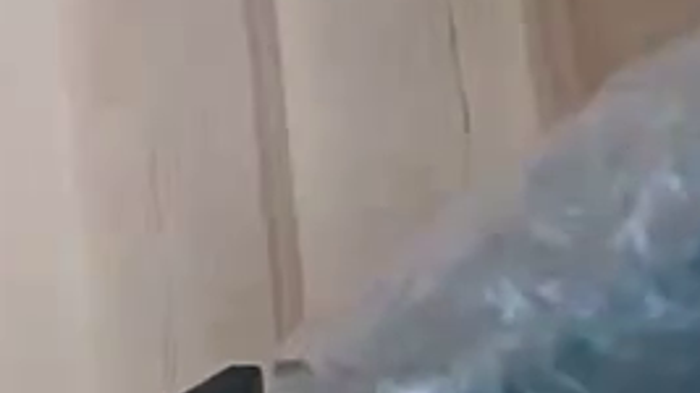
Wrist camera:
In camera coordinates, the surface at x=121, y=163 has a depth of 168 millimetres.
The depth of the surface at x=559, y=69 is 158 millimetres.
Looking through the camera, the surface at x=575, y=1 is about 159 millimetres away.
The estimated depth of the surface at x=447, y=182 from the camera is 159 millimetres.
From where the picture was taken, the surface at x=119, y=166 is about 168 millimetres away.
The z-distance from the camera to the surface at x=342, y=56 is 164 millimetres.
